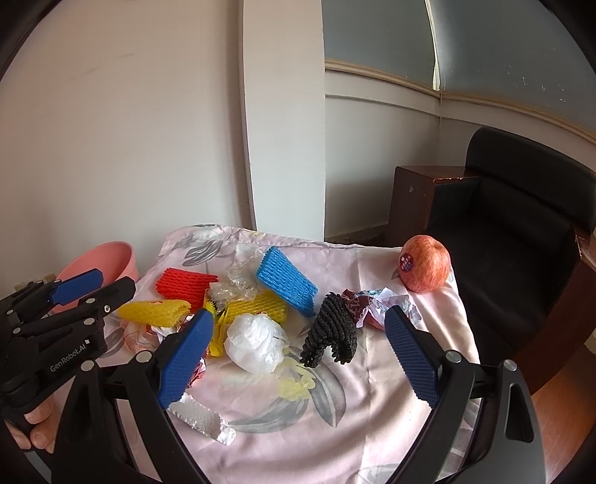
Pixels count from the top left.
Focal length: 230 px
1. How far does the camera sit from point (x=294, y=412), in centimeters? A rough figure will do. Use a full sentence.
Looking through the camera, point (x=294, y=412) is about 17 cm away.
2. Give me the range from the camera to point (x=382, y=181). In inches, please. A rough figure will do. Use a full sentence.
From the viewpoint of this photo, point (x=382, y=181) is 50 in away.
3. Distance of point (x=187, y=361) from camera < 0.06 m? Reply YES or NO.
NO
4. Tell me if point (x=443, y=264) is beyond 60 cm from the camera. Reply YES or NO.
NO
